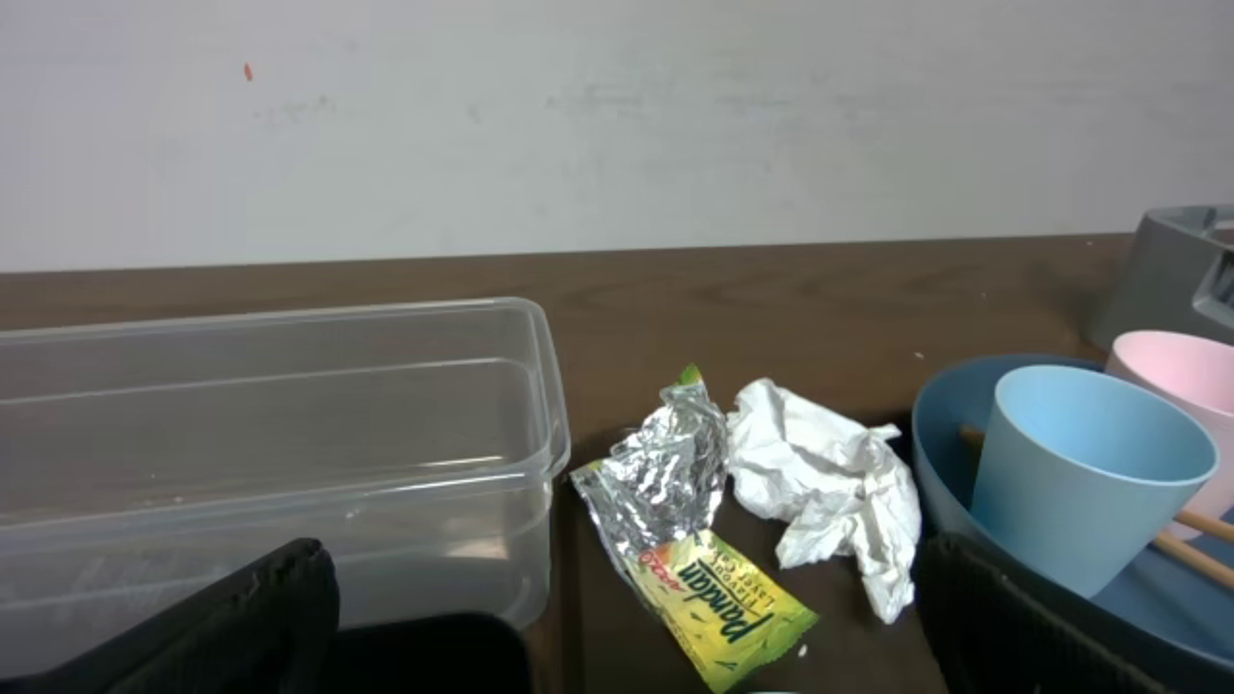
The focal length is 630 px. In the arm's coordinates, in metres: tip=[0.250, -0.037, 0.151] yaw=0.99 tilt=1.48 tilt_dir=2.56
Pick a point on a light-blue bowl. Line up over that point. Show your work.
Light-blue bowl: pixel (1159, 596)
Where the gripper would land: below the picture
Offset right in the picture ≈ 0.250 m
Offset up in the picture ≈ 0.117 m
Picture right, in the arm's axes = (cos(yaw), sin(yaw)) = (cos(0.99), sin(0.99)) = (0.549, 0.836)
Picture up, in the arm's axes = (-sin(yaw), cos(yaw)) = (-0.836, 0.549)
Move = offset right · picture right + offset up · picture up = 0.250 · (0.549, 0.836) + 0.117 · (-0.836, 0.549) = (0.039, 0.273) m
Target = tip + move = (0.250, -0.037) + (0.039, 0.273) = (0.289, 0.236) m
Length of the move = √(0.039² + 0.273²) = 0.276 m
Lined up before the move (within 0.02 m)? 0.276 ≥ 0.02, so no
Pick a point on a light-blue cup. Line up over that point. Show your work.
Light-blue cup: pixel (1044, 504)
Where the gripper would land: below the picture
Offset right in the picture ≈ 0.173 m
Offset up in the picture ≈ 0.114 m
Picture right, in the arm's axes = (cos(yaw), sin(yaw)) = (cos(0.99), sin(0.99)) = (0.549, 0.836)
Picture up, in the arm's axes = (-sin(yaw), cos(yaw)) = (-0.836, 0.549)
Move = offset right · picture right + offset up · picture up = 0.173 · (0.549, 0.836) + 0.114 · (-0.836, 0.549) = (0.000, 0.207) m
Target = tip + move = (0.250, -0.037) + (0.000, 0.207) = (0.250, 0.170) m
Length of the move = √(0.000² + 0.207²) = 0.207 m
Lined up before the move (within 0.02 m)? 0.207 ≥ 0.02, so no
